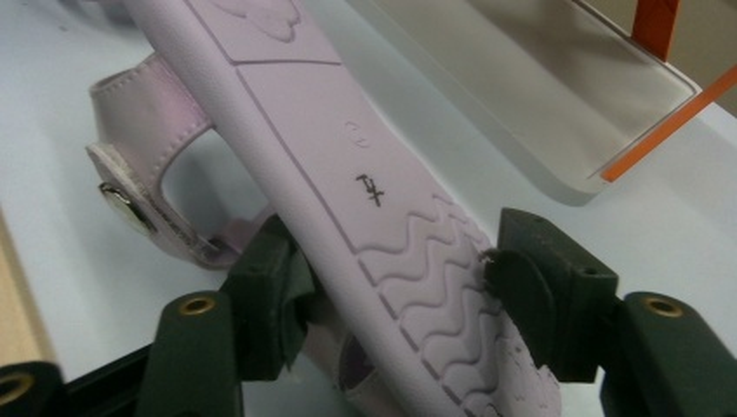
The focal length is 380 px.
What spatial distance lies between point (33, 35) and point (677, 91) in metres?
0.439

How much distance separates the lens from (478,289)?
0.312 feet

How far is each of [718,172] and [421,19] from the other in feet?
0.811

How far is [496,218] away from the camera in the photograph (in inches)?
7.30

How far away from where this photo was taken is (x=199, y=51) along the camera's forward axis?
7.6cm

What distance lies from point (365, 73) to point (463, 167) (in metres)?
0.079

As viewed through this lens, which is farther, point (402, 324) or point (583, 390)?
point (583, 390)

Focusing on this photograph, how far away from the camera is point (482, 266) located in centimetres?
10.1

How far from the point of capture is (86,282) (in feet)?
0.388

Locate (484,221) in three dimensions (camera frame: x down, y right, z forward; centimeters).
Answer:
(0.6, 5.7, 18.2)

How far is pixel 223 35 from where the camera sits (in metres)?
0.081

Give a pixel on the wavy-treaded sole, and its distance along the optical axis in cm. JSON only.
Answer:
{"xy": [383, 216], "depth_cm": 8.8}

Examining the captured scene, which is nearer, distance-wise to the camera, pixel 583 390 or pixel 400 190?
pixel 400 190

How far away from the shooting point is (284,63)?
0.091 m

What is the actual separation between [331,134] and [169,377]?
0.060 metres

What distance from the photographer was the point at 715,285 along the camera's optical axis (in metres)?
0.207

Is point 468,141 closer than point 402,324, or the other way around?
point 402,324

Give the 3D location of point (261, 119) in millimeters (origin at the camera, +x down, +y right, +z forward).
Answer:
(-19, -22, 78)
